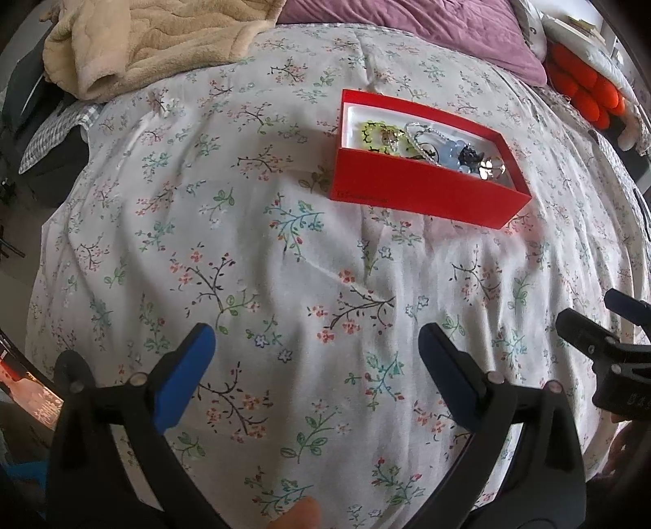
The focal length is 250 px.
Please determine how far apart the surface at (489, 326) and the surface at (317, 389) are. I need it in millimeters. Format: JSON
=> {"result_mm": 143}
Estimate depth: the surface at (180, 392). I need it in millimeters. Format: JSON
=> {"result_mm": 69}
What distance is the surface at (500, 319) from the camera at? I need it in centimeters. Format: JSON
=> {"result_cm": 16.3}
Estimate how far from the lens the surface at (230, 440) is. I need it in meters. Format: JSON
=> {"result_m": 0.123}
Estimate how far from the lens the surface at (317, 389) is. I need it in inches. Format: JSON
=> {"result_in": 5.5}
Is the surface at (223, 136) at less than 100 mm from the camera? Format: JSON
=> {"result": false}
